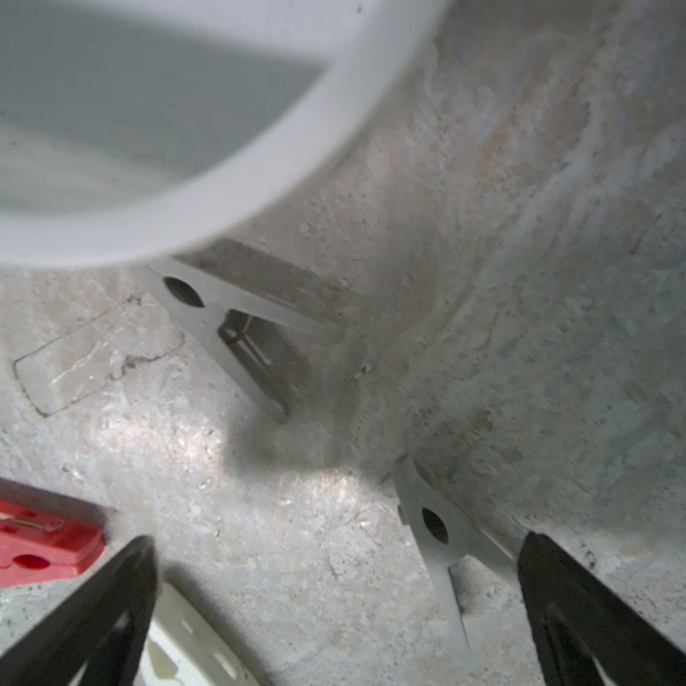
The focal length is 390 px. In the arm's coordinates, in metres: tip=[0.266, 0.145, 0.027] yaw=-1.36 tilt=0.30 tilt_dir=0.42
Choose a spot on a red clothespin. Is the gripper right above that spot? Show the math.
Red clothespin: at (45, 546)
Spot straight below the gripper: (337, 500)
Gap right in the picture ≈ -0.085 m
Gap up in the picture ≈ -0.010 m
Picture right, in the arm's axes = (cos(yaw), sin(yaw)) = (cos(-1.36), sin(-1.36)) = (0.209, -0.978)
Picture up, in the arm's axes = (-sin(yaw), cos(yaw)) = (0.978, 0.209)
Move = gap right × picture right + gap up × picture up = -0.085 × (0.209, -0.978) + (-0.010) × (0.978, 0.209) = (-0.028, 0.081) m
Goal = tip + move = (0.266, 0.145) + (-0.028, 0.081) = (0.238, 0.226) m
Distance to move = √((-0.028)² + 0.081²) = 0.086 m
Lined up (within 0.02 m)? 0.086 ≥ 0.02, so no
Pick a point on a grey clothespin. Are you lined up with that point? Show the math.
Grey clothespin: at (213, 308)
Spot straight below the gripper: (337, 500)
Gap right in the picture ≈ -0.035 m
Gap up in the picture ≈ 0.056 m
Picture right, in the arm's axes = (cos(yaw), sin(yaw)) = (cos(-1.36), sin(-1.36)) = (0.209, -0.978)
Picture up, in the arm's axes = (-sin(yaw), cos(yaw)) = (0.978, 0.209)
Move = gap right × picture right + gap up × picture up = -0.035 × (0.209, -0.978) + 0.056 × (0.978, 0.209) = (0.047, 0.046) m
Goal = tip + move = (0.266, 0.145) + (0.047, 0.046) = (0.313, 0.191) m
Distance to move = √(0.047² + 0.046²) = 0.066 m
Lined up (within 0.02 m)? 0.066 ≥ 0.02, so no
